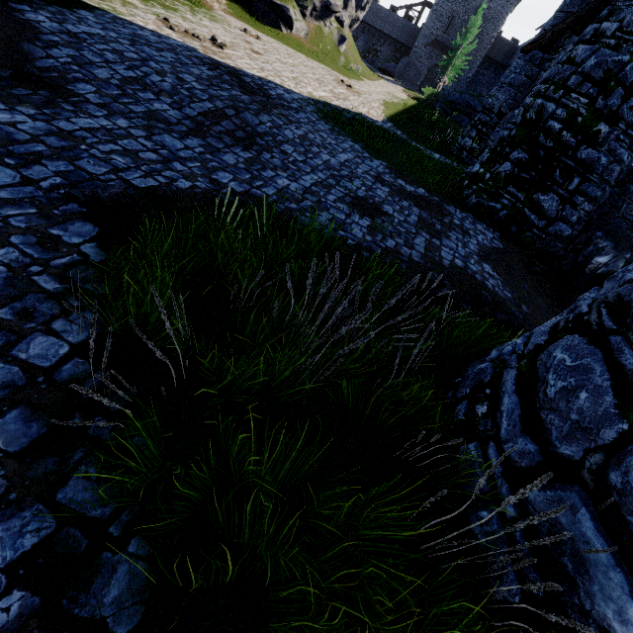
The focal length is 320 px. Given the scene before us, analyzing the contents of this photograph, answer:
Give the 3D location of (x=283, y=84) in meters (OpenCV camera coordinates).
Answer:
(-1.15, -8.06, 11.00)

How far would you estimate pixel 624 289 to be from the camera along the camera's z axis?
103 inches

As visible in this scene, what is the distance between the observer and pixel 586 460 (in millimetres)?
2186

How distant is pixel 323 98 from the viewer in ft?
41.7

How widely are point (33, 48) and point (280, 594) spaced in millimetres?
8526

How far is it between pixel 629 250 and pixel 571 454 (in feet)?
33.5

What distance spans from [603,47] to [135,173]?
38.6ft

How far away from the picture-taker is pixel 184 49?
8586mm

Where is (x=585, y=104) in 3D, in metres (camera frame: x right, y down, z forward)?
(7.24, -5.72, 8.53)

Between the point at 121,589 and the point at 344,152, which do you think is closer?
the point at 121,589

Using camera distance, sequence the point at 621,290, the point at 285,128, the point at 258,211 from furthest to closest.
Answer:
the point at 285,128 → the point at 258,211 → the point at 621,290

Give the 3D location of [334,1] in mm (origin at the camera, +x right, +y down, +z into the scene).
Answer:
(1352, -23281, 23391)

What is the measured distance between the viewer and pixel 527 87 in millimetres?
14922

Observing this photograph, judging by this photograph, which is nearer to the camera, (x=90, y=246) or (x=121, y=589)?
(x=121, y=589)

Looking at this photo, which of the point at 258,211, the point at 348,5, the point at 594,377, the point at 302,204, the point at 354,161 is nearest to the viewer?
the point at 594,377

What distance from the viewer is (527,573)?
2.26 metres

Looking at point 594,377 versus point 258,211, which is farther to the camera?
point 258,211

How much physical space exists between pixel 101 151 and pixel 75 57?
319 centimetres

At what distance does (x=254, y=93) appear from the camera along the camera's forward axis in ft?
29.3

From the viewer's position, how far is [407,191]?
9266mm

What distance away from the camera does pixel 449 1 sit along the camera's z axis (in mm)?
44250

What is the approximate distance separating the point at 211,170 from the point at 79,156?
73.8 inches

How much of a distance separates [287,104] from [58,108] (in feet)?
22.6
